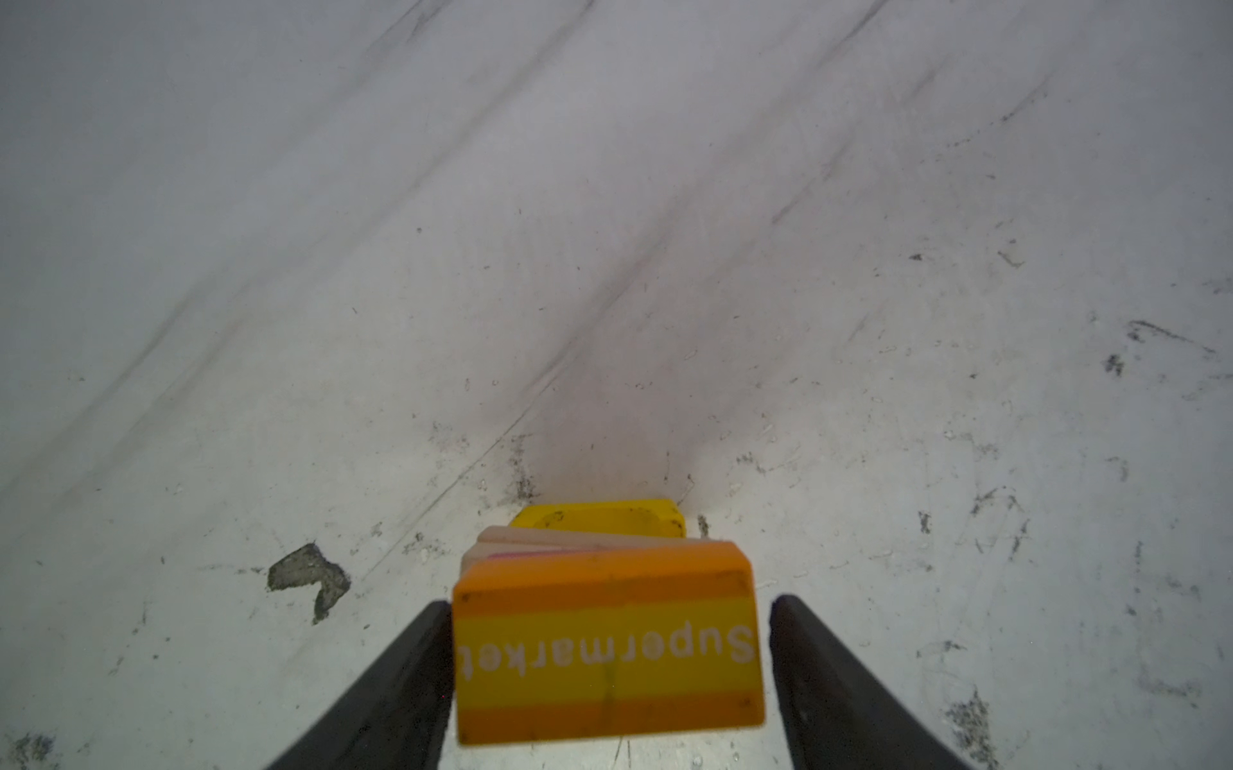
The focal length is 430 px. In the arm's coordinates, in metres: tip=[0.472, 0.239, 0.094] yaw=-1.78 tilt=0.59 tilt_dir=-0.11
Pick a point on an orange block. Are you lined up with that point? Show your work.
Orange block: at (607, 653)
Where the gripper would land: (604, 620)
Offset right in the image ≈ 0.001 m
Offset up in the image ≈ -0.001 m
Image right, in the arm's axes = (cos(yaw), sin(yaw)) = (cos(-1.78), sin(-1.78)) = (-0.208, -0.978)
Image up, in the arm's axes = (-sin(yaw), cos(yaw)) = (0.978, -0.208)
Move = offset right × image right + offset up × image up = 0.001 × (-0.208, -0.978) + (-0.001) × (0.978, -0.208) = (-0.001, -0.001) m
Target = tip + move = (0.472, 0.239) + (-0.001, -0.001) = (0.471, 0.238) m
Distance to move = √((-0.001)² + (-0.001)²) = 0.001 m
Lined up (within 0.02 m)? 0.001 < 0.02, so yes
